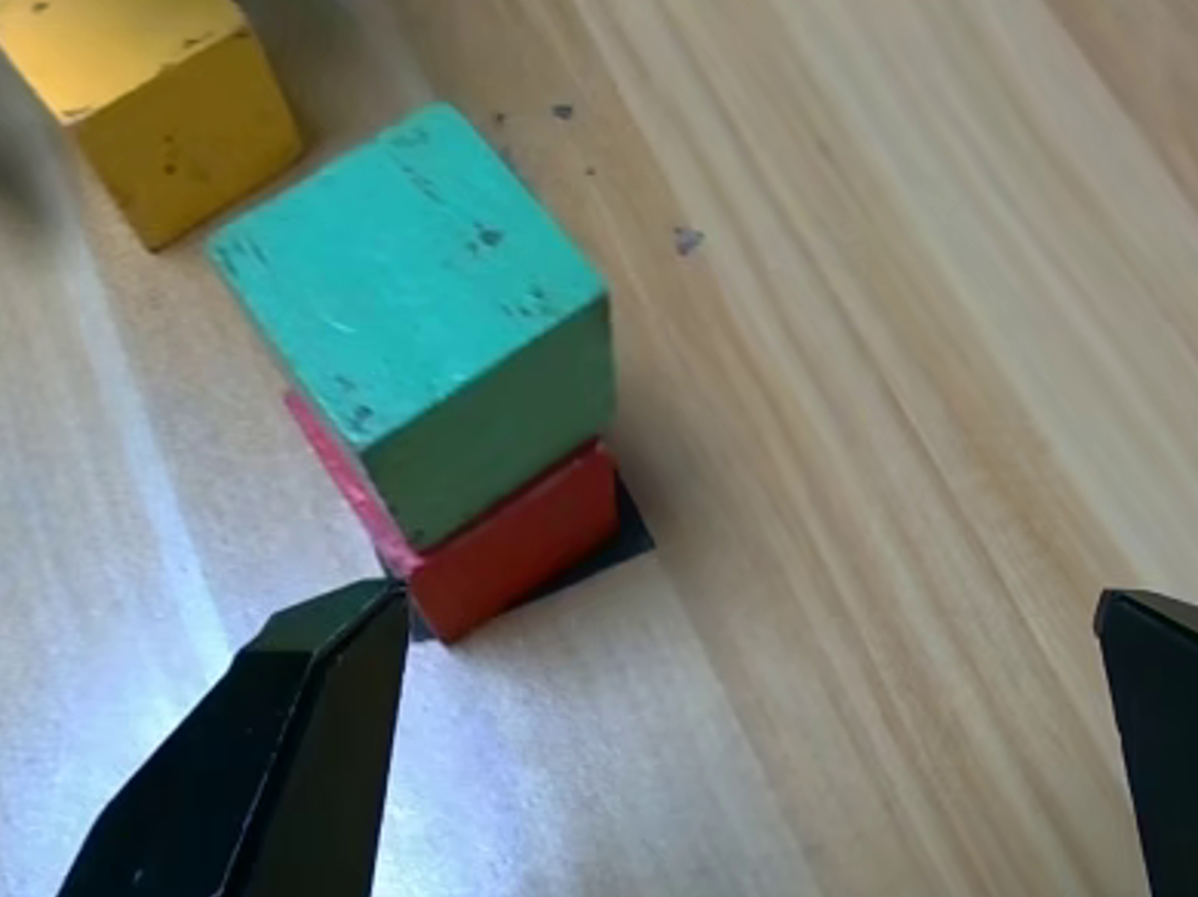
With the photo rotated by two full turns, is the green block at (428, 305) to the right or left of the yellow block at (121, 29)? right
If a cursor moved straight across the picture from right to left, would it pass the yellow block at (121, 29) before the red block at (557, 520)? no
